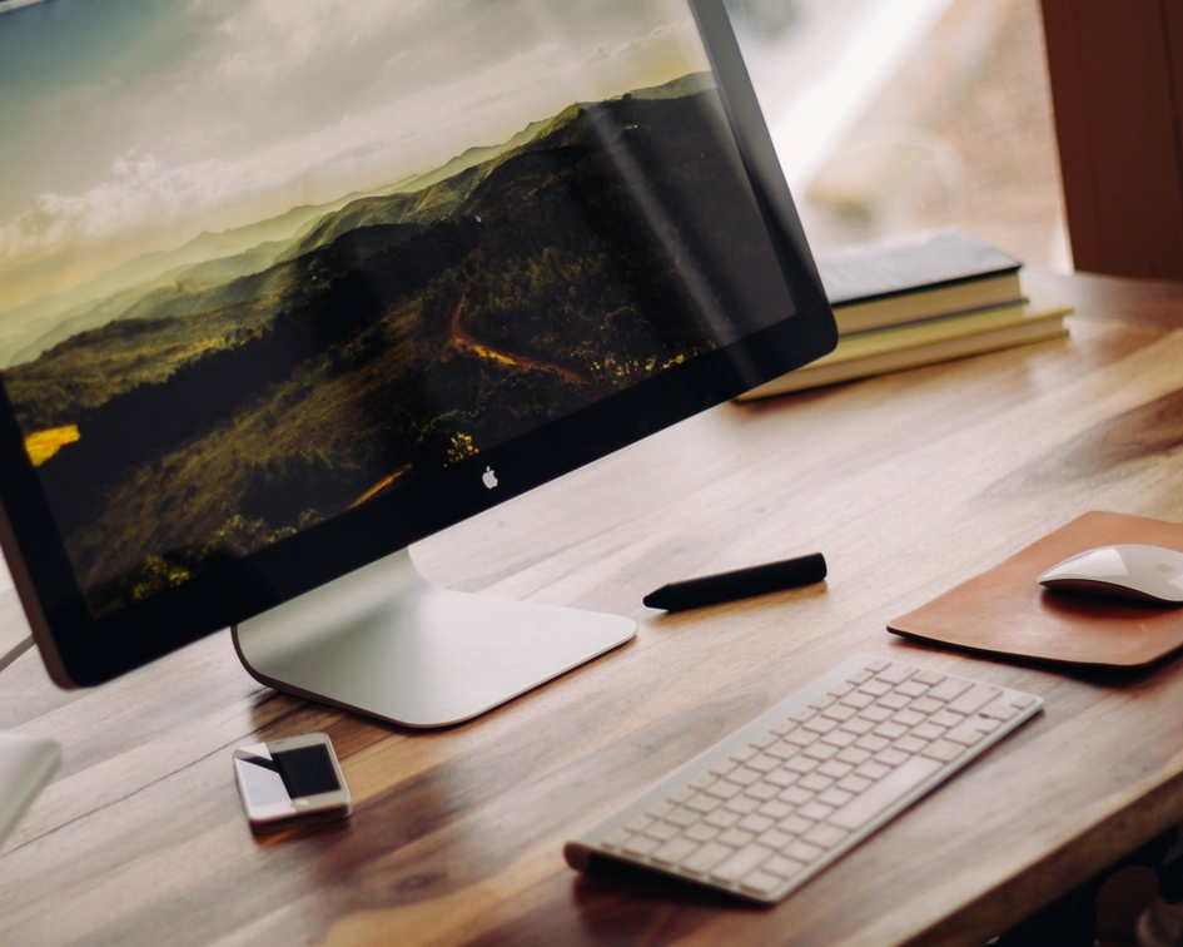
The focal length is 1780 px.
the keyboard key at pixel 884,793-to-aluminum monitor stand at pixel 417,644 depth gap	0.236 m
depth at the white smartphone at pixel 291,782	1.002 m
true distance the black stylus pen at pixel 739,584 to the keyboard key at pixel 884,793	0.282 m
